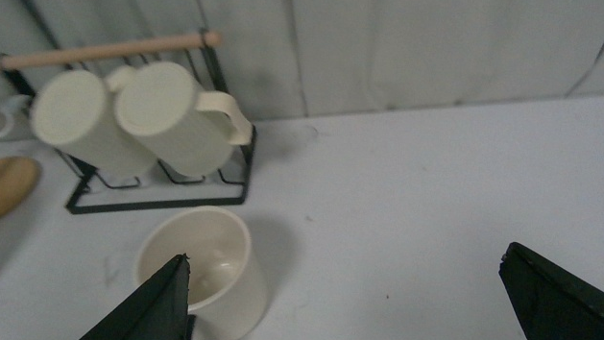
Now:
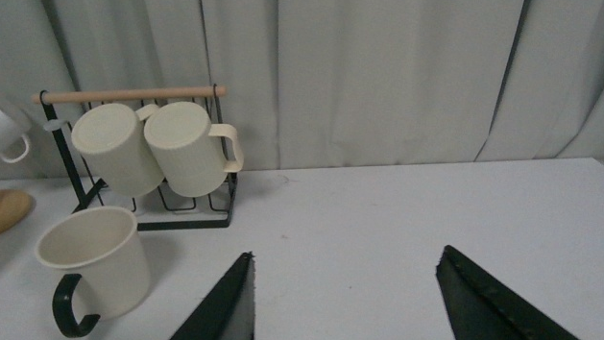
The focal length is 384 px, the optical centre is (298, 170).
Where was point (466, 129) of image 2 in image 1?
[561, 57]
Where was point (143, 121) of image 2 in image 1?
[114, 96]
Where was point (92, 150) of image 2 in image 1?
[58, 139]
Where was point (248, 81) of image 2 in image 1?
[253, 15]
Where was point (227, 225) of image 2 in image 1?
[241, 202]
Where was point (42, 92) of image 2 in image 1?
[2, 56]
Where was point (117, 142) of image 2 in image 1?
[85, 128]
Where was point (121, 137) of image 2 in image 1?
[89, 121]
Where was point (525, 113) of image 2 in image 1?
out of view
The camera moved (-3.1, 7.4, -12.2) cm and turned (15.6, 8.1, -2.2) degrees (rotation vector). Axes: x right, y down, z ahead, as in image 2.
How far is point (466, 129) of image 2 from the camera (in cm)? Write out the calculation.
Match in image 1: (561, 57)
Lens distortion: small
With the camera's turn undone = (561, 57) rotated by (-15.6, -8.1, 2.2) degrees = (482, 177)
Parallax in y = 177 − 129 = 48 px
Pixels from centre = 177 − 170 = 7 px
Depth = (focal length × move down − pixels from centre × move ahead) ÷ parallax = (384 × 7.4 − 7 × (-12.2)) ÷ 48 = (2841.6 − (-85.4)) ÷ 48 = 2927 ÷ 48 = 61.0 cm
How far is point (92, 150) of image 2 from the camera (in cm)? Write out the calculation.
Match in image 1: (58, 139)
Lens distortion: small
With the camera's turn undone = (58, 139) rotated by (-15.6, -8.1, 2.2) degrees = (-30, 235)
Parallax in x = -30 − 92 = -122 px
Pixels from centre = -30 − 298 = -328 px
Depth = (focal length × move right − pixels from centre × move ahead) ÷ parallax = (384 × (-3.1) − (-328) × (-12.2)) ÷ (-122) = (-1190.4 − 4001.6) ÷ (-122) = -5192 ÷ (-122) = 42.6 cm
